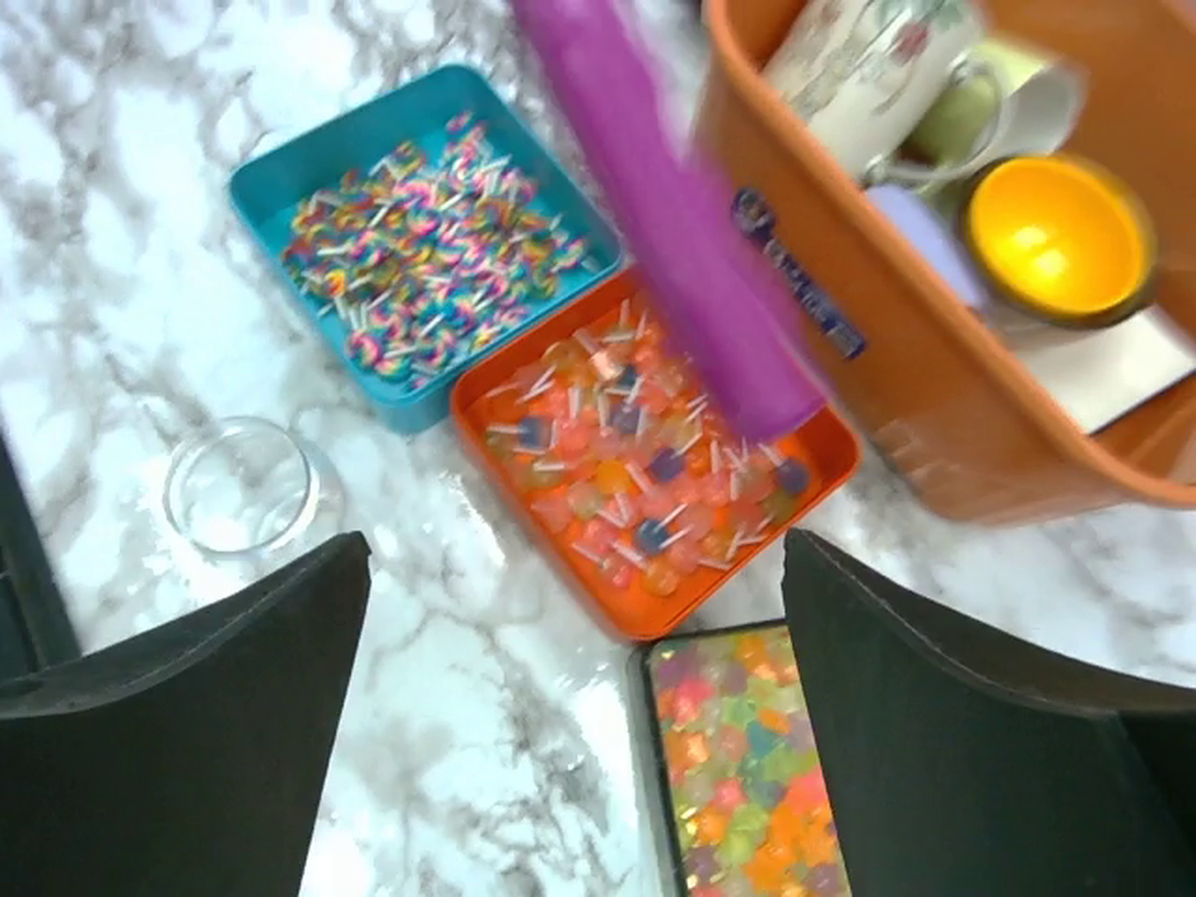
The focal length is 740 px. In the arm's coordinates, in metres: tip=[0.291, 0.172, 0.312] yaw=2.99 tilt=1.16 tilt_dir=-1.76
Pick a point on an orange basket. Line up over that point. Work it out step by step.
Orange basket: pixel (961, 419)
Spot straight below the gripper: (546, 631)
Offset right in the image ≈ 0.218 m
Offset up in the image ≈ 0.103 m
Image right, in the arm's axes = (cos(yaw), sin(yaw)) = (cos(2.99), sin(2.99)) = (-0.989, 0.151)
Image up, in the arm's axes = (-sin(yaw), cos(yaw)) = (-0.151, -0.989)
Move = offset right * image right + offset up * image up = 0.218 * (-0.989, 0.151) + 0.103 * (-0.151, -0.989) = (-0.231, -0.069) m
Goal = tip + move = (0.291, 0.172) + (-0.231, -0.069) = (0.060, 0.103) m
Length of the move = sqrt((-0.231)^2 + (-0.069)^2) = 0.241 m
Lined up already (within 0.02 m)? 0.241 >= 0.02, so no
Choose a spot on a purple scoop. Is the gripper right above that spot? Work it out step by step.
Purple scoop: pixel (724, 309)
Spot straight below the gripper: (546, 631)
Offset right in the image ≈ 0.033 m
Offset up in the image ≈ 0.054 m
Image right, in the arm's axes = (cos(yaw), sin(yaw)) = (cos(2.99), sin(2.99)) = (-0.989, 0.151)
Image up, in the arm's axes = (-sin(yaw), cos(yaw)) = (-0.151, -0.989)
Move = offset right * image right + offset up * image up = 0.033 * (-0.989, 0.151) + 0.054 * (-0.151, -0.989) = (-0.041, -0.048) m
Goal = tip + move = (0.291, 0.172) + (-0.041, -0.048) = (0.250, 0.124) m
Length of the move = sqrt((-0.041)^2 + (-0.048)^2) = 0.063 m
Lined up (within 0.02 m)? 0.063 >= 0.02, so no
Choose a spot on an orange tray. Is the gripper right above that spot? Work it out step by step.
Orange tray: pixel (825, 443)
Spot straight below the gripper: (546, 631)
Offset right in the image ≈ 0.177 m
Offset up in the image ≈ 0.115 m
Image right, in the arm's axes = (cos(yaw), sin(yaw)) = (cos(2.99), sin(2.99)) = (-0.989, 0.151)
Image up, in the arm's axes = (-sin(yaw), cos(yaw)) = (-0.151, -0.989)
Move = offset right * image right + offset up * image up = 0.177 * (-0.989, 0.151) + 0.115 * (-0.151, -0.989) = (-0.192, -0.087) m
Goal = tip + move = (0.291, 0.172) + (-0.192, -0.087) = (0.099, 0.085) m
Length of the move = sqrt((-0.192)^2 + (-0.087)^2) = 0.211 m
Lined up (within 0.02 m)? 0.211 >= 0.02, so no
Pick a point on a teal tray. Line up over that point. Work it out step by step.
Teal tray: pixel (281, 178)
Spot straight below the gripper: (546, 631)
Offset right in the image ≈ -0.172 m
Offset up in the image ≈ 0.277 m
Image right, in the arm's axes = (cos(yaw), sin(yaw)) = (cos(2.99), sin(2.99)) = (-0.989, 0.151)
Image up, in the arm's axes = (-sin(yaw), cos(yaw)) = (-0.151, -0.989)
Move = offset right * image right + offset up * image up = -0.172 * (-0.989, 0.151) + 0.277 * (-0.151, -0.989) = (0.128, -0.300) m
Goal = tip + move = (0.291, 0.172) + (0.128, -0.300) = (0.419, -0.128) m
Length of the move = sqrt(0.128^2 + (-0.300)^2) = 0.326 m
Lined up already (within 0.02 m)? 0.326 >= 0.02, so no
